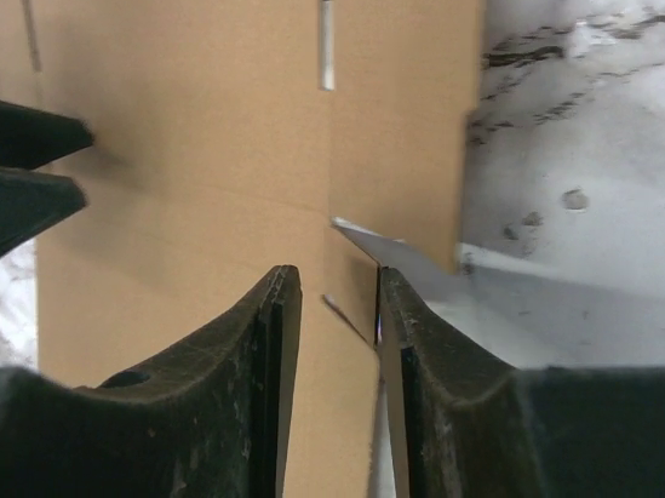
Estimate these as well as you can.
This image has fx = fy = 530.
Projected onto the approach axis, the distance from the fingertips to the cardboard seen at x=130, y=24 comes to 5 inches.
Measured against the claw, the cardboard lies left.
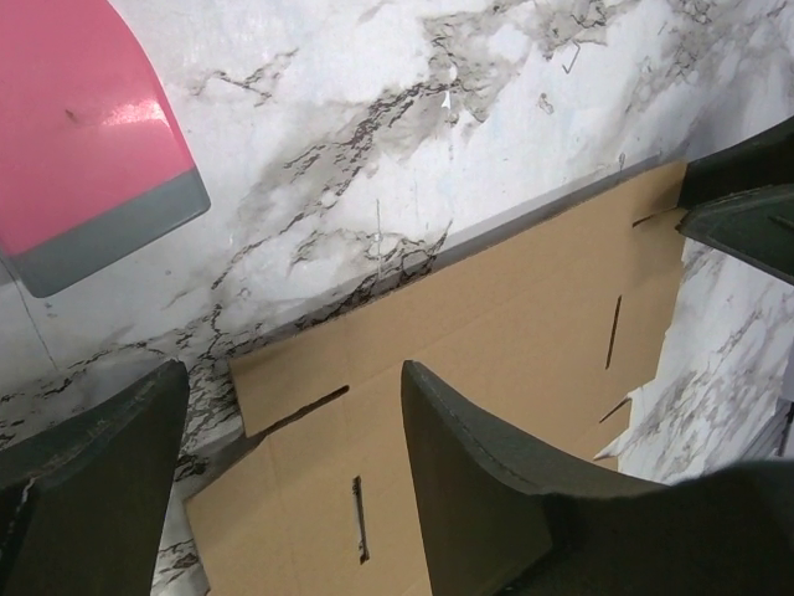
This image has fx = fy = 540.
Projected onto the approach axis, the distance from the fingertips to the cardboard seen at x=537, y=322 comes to 3 inches.
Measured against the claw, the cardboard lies right.
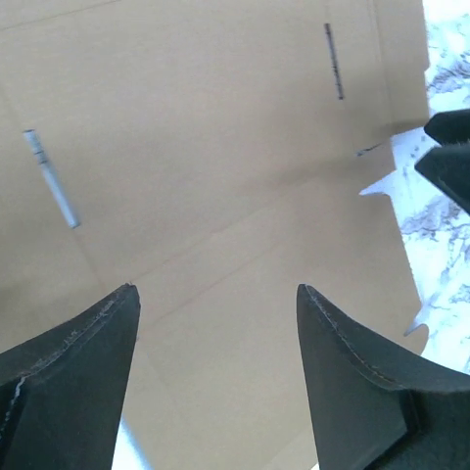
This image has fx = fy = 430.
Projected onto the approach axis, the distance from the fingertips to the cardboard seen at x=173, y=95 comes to 5 inches.
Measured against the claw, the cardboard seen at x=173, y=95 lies left.
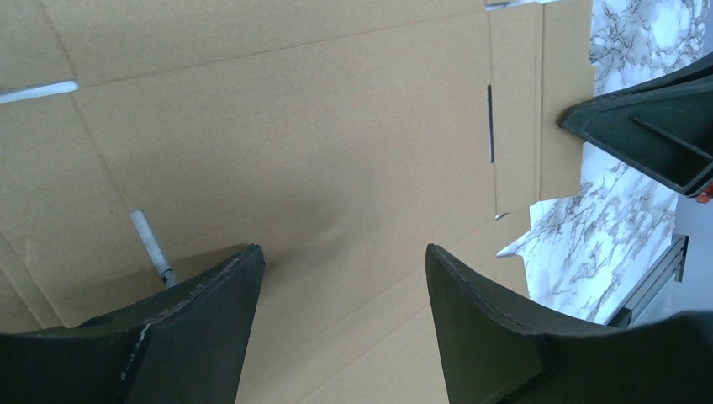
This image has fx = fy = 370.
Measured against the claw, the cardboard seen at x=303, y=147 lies left.
